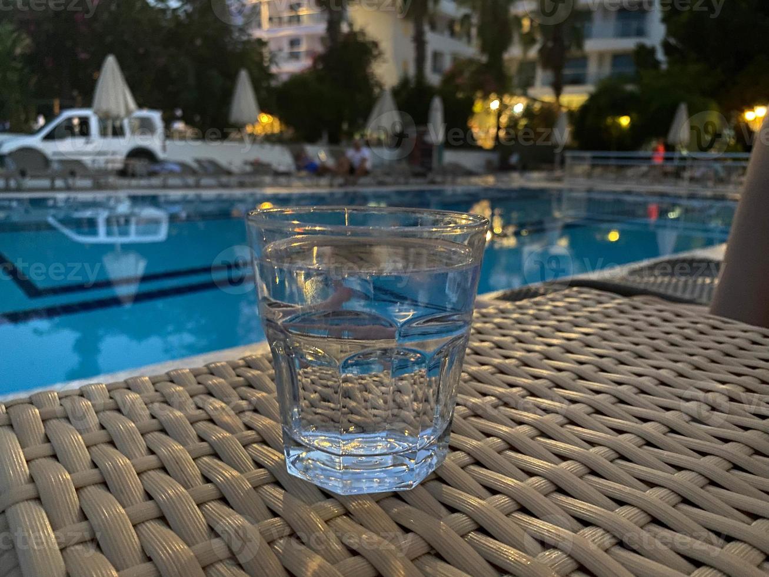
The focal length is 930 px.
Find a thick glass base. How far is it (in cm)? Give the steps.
Location: (365, 462)
Opposite edges: (287, 464), (445, 456)
Size in the image = √((445 - 287)² + (464 - 456)²) = 158 px
True size ≈ 5.5 cm
Depth = focal length · true size / size in the image = 930 · 5.5 / 158 = 32.4 cm
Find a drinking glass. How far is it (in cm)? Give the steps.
Location: (365, 336)
Opposite edges: (365, 491), (368, 207)
Size in the image = √((368 - 365)² + (491 - 207)²) = 284 px
True size ≈ 9.7 cm
Depth = focal length · true size / size in the image = 930 · 9.7 / 284 = 31.8 cm
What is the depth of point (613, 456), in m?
0.34
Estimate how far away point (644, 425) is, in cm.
35.3
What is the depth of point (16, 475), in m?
0.32
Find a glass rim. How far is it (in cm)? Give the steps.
Location: (458, 226)
Opposite edges: (246, 217), (488, 221)
Size in the image = √((488 - 246)² + (221 - 217)²) = 242 px
True size ≈ 8.3 cm
Depth = focal length · true size / size in the image = 930 · 8.3 / 242 = 31.9 cm
